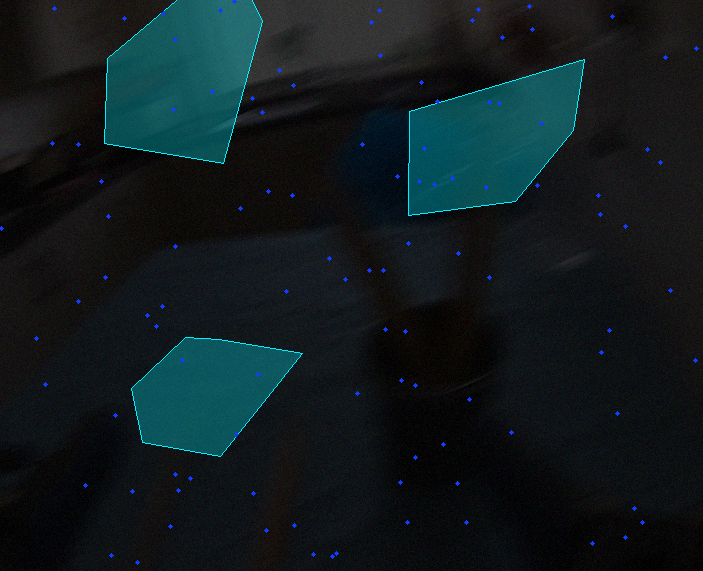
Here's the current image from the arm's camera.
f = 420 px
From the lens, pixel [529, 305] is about 405 millimetres away.
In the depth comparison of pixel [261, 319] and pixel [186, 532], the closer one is pixel [186, 532].
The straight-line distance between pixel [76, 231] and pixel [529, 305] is 1330 millimetres.
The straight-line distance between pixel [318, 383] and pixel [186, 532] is 170 millimetres.
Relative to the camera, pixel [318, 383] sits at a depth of 360 millimetres.
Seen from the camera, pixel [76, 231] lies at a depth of 1153 millimetres.
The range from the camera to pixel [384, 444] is 266 millimetres.
